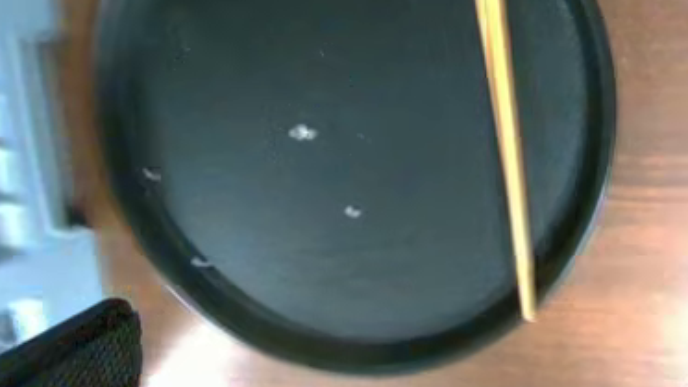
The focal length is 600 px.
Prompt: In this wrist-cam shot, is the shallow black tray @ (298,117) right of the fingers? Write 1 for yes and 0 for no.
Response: 0

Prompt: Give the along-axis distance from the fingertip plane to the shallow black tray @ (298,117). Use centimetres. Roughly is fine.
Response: 30 centimetres along the approach axis.

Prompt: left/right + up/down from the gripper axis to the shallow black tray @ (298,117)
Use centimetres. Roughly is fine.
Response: It's 9 centimetres left and 10 centimetres down in the gripper's frame.

